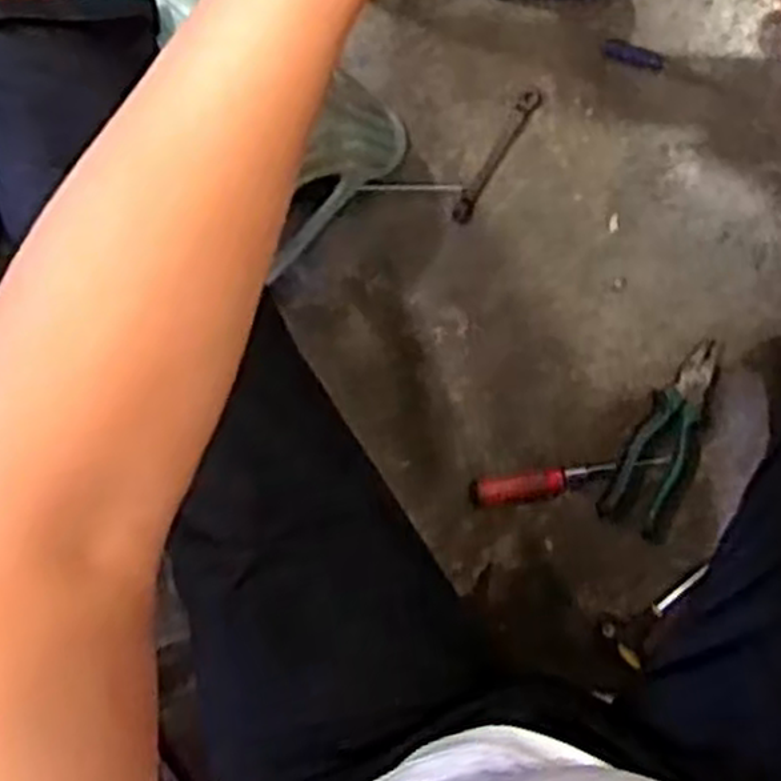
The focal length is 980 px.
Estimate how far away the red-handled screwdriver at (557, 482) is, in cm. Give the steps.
Edges: (470, 491), (667, 463)
True size across the view ≈ 18.8 cm
Size in pixels = √((667 - 470)² + (491 - 463)²) = 199 px
Depth = focal length × true size / size in pixels = 980 × 18.8 / 199 = 92.6 cm
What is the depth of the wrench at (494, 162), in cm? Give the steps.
Edges: (537, 89), (454, 221)
True size across the view ≈ 15.3 cm
Size in pixels = √((537 - 454)² + (221 - 89)²) = 156 px
Depth = focal length × true size / size in pixels = 980 × 15.3 / 156 = 96.1 cm
